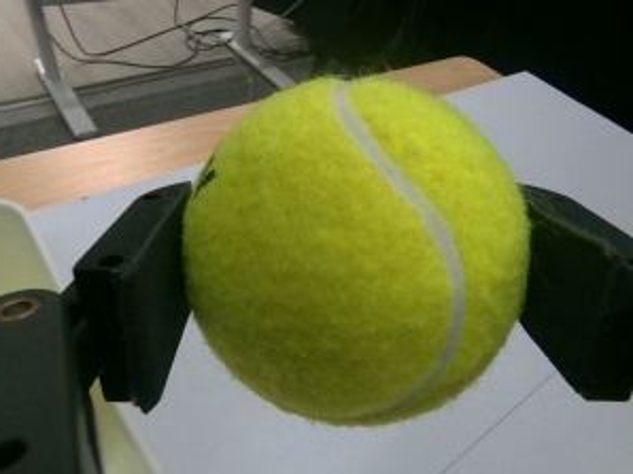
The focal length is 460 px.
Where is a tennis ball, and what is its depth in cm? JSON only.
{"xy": [357, 222], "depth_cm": 7.3}
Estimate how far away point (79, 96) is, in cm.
166.8
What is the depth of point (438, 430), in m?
0.268
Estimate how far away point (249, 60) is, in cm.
202.0
